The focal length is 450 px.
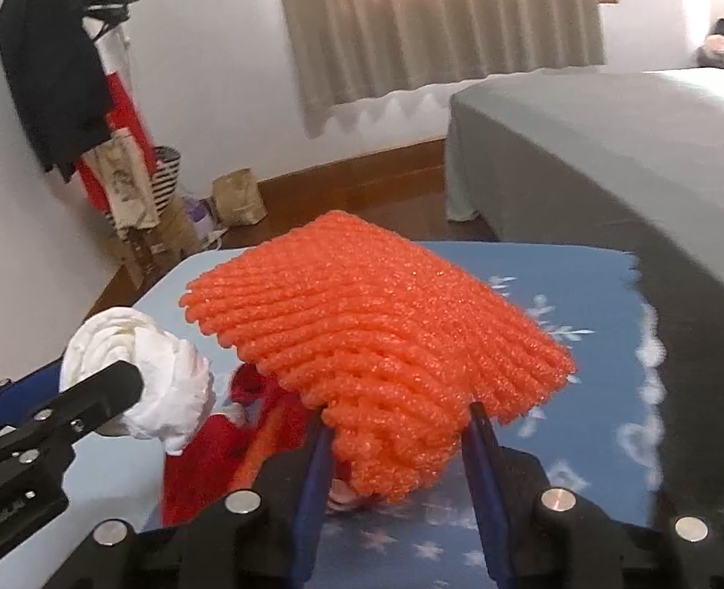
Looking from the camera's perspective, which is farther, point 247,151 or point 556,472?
point 247,151

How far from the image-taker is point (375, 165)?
2.220 meters

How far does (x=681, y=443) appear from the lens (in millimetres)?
523

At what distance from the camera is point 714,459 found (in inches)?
17.57

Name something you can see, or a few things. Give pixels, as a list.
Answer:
- orange foam net (377, 327)

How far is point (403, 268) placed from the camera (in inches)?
6.58

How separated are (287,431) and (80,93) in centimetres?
121.5

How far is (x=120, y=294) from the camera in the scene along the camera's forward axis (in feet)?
5.649

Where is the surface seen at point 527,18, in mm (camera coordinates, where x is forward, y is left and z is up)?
(1769, -763, 1328)

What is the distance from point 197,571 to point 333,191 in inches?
90.16

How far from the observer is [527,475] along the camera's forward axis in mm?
84

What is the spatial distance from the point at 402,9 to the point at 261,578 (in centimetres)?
215.6

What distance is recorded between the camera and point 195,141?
81.75 inches

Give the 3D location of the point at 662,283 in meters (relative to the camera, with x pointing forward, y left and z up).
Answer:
(0.557, -0.437, 0.017)

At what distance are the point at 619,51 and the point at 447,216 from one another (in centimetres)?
148.1

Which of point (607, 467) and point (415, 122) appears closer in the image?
point (607, 467)

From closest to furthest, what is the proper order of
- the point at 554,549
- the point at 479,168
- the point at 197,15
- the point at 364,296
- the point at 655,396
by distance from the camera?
the point at 554,549 < the point at 364,296 < the point at 655,396 < the point at 479,168 < the point at 197,15

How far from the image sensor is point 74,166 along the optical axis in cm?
123.8
